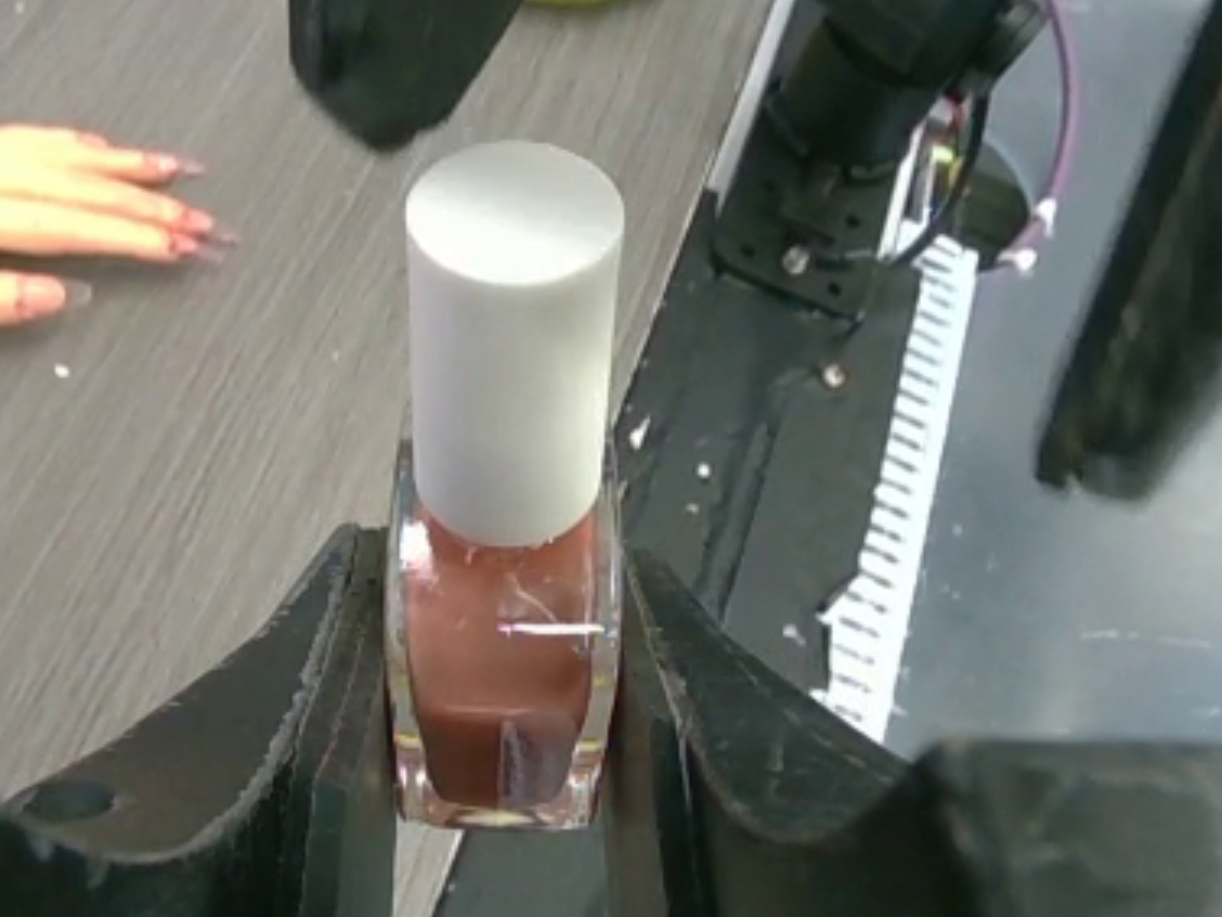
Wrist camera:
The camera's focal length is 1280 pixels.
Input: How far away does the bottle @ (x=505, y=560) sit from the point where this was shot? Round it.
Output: Roughly 10 cm from the viewpoint.
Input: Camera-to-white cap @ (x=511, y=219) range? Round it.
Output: 9 cm from the camera.
